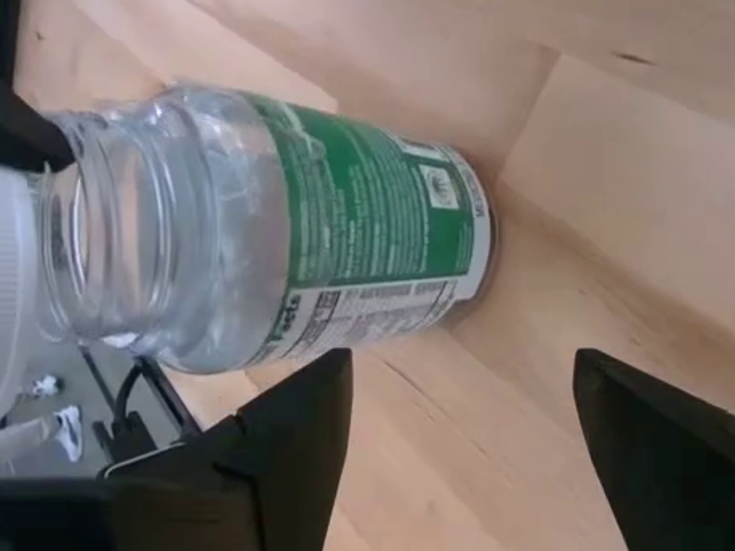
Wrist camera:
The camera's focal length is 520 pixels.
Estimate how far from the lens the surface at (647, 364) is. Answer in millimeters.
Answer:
Approximately 130 millimeters.
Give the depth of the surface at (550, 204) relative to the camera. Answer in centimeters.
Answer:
14.7 centimeters, roughly.
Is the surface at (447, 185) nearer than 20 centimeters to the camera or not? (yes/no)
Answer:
Yes.
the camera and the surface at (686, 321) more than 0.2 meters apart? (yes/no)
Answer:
No.
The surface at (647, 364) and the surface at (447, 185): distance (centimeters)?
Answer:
roughly 7.2 centimeters
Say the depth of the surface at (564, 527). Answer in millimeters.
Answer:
The camera is 148 millimeters from the surface at (564, 527).
